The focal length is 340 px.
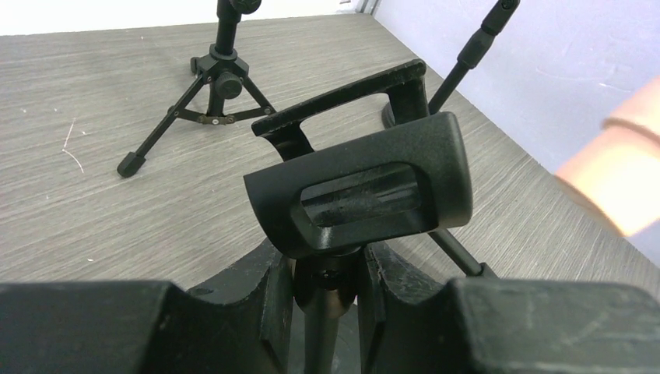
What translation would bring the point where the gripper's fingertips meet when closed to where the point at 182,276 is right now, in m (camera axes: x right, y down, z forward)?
(-0.107, 0.047, 0.099)

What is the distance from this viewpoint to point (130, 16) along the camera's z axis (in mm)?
408

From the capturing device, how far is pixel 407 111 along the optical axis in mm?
92

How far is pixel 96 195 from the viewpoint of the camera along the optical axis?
0.26 meters

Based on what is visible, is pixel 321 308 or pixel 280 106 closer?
pixel 321 308

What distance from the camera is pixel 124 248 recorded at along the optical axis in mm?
246

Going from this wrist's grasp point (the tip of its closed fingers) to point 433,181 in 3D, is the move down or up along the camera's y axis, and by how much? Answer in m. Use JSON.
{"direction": "up", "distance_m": 0.019}

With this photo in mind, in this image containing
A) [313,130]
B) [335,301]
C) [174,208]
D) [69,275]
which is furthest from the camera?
[313,130]

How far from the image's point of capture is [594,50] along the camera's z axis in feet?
1.52

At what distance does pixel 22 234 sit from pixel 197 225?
0.371 feet

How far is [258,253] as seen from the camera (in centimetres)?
10.4

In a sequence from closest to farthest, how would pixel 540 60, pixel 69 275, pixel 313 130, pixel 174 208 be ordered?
pixel 69 275
pixel 174 208
pixel 313 130
pixel 540 60

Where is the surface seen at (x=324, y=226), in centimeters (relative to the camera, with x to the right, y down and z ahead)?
(-0.1, 1.0, 9.0)

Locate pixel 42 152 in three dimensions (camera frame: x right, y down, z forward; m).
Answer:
(-0.232, -0.030, 0.268)

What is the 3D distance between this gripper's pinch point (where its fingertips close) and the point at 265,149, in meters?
0.22

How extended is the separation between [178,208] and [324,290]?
211 millimetres

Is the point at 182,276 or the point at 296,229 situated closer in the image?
the point at 296,229

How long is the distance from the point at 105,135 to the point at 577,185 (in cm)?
34.1

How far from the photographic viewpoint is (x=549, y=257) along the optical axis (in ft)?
1.33

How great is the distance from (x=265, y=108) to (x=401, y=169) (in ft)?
0.85

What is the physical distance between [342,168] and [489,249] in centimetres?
35.4

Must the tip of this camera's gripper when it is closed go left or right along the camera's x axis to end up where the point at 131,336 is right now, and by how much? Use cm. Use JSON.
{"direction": "left", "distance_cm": 1.6}

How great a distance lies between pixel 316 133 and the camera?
39.5cm

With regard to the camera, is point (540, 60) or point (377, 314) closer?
point (377, 314)

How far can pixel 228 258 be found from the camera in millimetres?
269

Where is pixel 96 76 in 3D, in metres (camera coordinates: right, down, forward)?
(-0.234, -0.112, 0.333)

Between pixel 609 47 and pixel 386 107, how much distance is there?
31.1 centimetres
